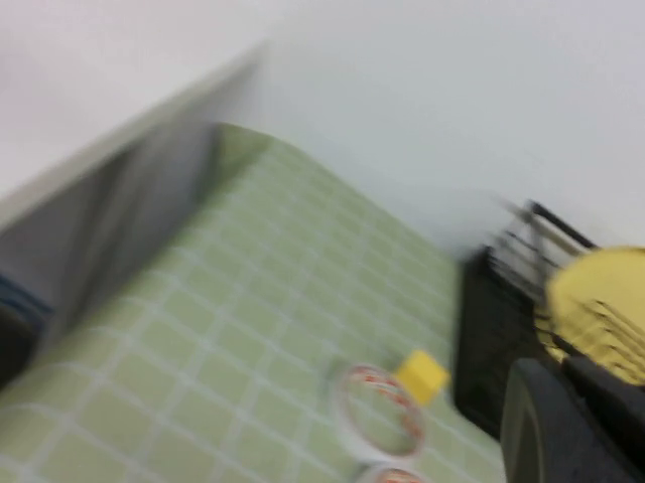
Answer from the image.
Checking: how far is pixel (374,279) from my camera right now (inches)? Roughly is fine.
27
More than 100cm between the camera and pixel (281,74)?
No
